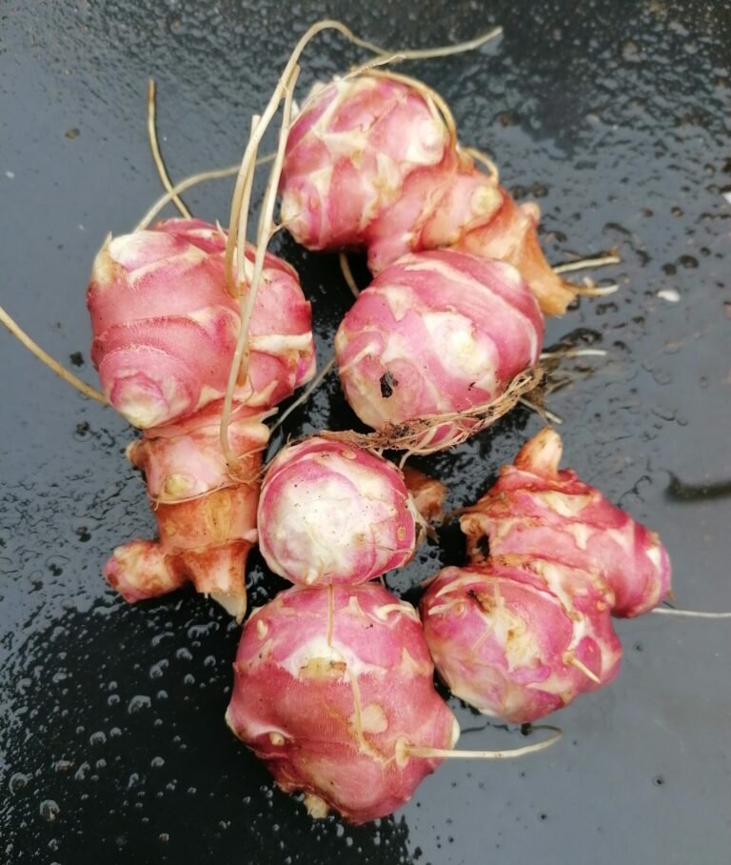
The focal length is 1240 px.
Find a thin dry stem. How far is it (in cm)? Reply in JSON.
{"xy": [273, 183], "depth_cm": 27.7}
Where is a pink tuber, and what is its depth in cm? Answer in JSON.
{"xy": [187, 393], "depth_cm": 29.5}
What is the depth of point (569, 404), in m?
0.36
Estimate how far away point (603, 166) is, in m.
0.37
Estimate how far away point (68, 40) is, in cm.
37.1
